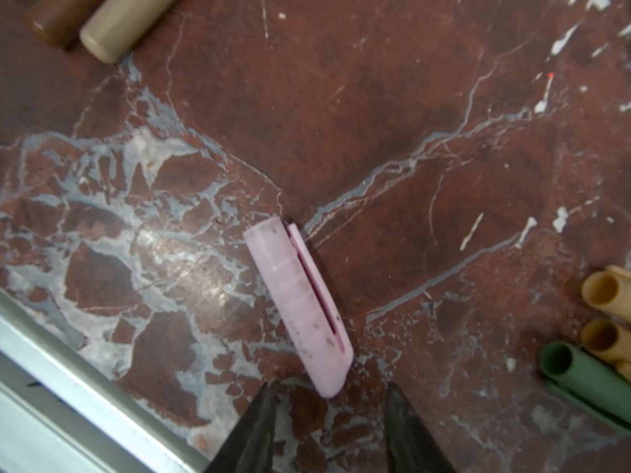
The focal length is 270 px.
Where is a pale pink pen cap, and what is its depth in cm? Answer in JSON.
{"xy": [302, 300], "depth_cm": 8.7}
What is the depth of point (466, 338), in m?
0.102
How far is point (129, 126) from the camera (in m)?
0.093
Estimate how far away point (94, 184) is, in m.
0.093
